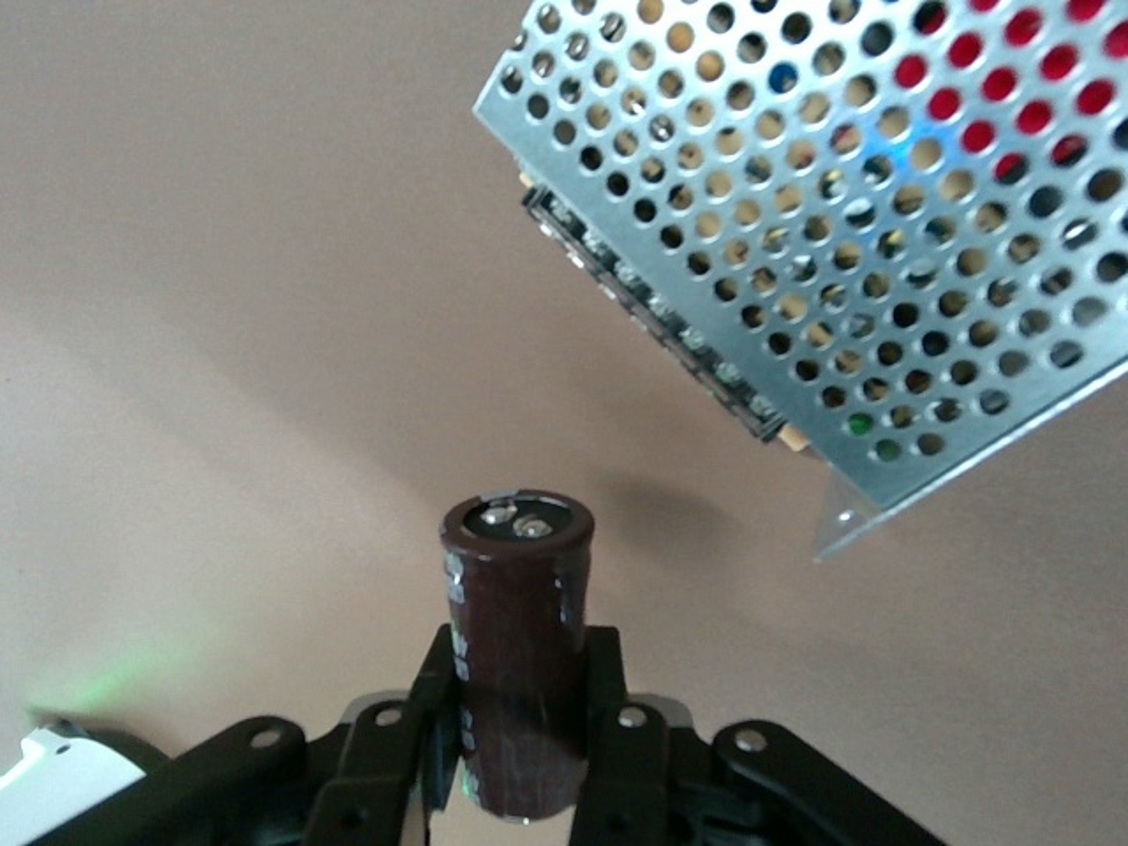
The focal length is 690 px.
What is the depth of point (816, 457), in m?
0.15
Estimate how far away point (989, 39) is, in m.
0.09
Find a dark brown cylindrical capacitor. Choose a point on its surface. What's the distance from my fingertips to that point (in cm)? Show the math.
Where the fingertips would meet: pixel (526, 688), depth ≈ 16.4 cm
Dark brown cylindrical capacitor: pixel (519, 545), depth ≈ 12.2 cm
Forward = object depth - fingertip depth = 12.2 - 16.4 = -4.2 cm
Right of the fingertips ≈ 0.1 cm
Down from the fingertips ≈ -4.2 cm
Distance = √(forward² + right² + down²) = √((-4.2)² + 0.1² + (-4.2)²) = 5.9 cm
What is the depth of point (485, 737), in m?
0.13
